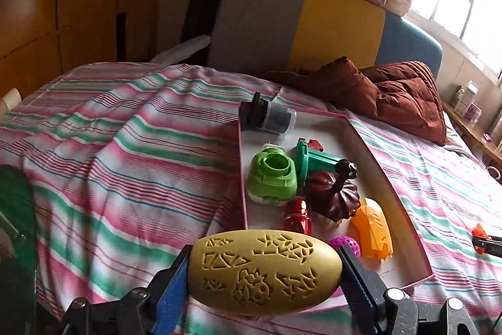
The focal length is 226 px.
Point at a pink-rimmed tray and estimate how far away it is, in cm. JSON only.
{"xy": [393, 198], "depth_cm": 25.4}
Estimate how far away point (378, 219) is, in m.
0.221
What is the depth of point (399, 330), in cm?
5.1
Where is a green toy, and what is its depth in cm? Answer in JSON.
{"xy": [272, 175], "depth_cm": 22.1}
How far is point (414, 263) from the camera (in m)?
0.204
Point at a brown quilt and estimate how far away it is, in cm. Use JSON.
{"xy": [378, 92], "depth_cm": 48.0}
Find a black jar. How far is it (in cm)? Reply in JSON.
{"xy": [274, 116], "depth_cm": 30.4}
